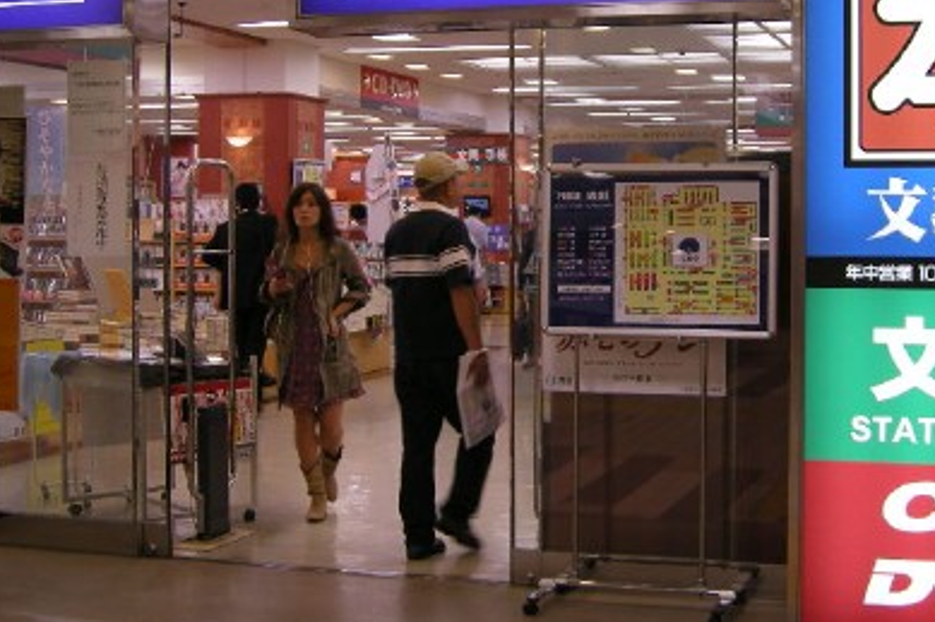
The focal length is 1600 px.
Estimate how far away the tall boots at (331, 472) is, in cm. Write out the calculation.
Endpoints: (337, 449), (333, 503)
Physical size ≈ 27.0 cm
Apparent size = √((337 - 333)² + (503 - 449)²) = 54 px
Distance from the camera = focal length × physical size / apparent size = 1600 × 27.0 / 54 = 800.0 cm
